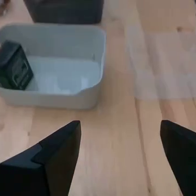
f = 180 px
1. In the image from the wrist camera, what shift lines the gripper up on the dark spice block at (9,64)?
left 0.157 metres, then up 0.014 metres
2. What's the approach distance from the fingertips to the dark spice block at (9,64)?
about 0.179 metres
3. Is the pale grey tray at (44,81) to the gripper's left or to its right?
left
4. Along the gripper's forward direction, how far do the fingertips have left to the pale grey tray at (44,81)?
about 0.248 metres
